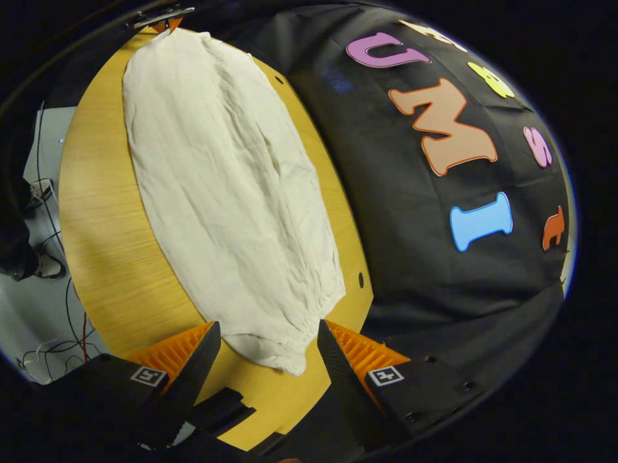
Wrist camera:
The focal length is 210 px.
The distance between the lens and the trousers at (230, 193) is 21.1 cm.
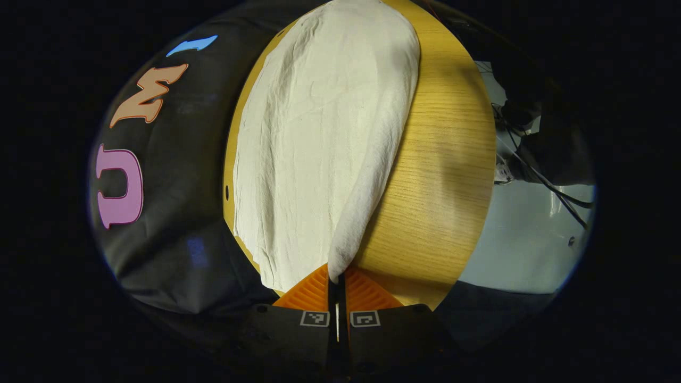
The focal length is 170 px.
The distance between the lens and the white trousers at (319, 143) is 14.2 cm.
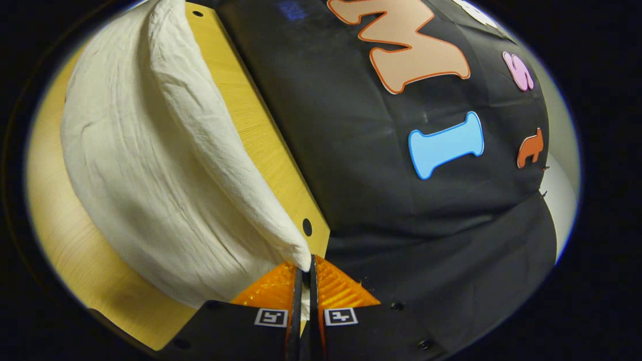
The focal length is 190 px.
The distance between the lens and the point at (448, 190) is 51.3 cm.
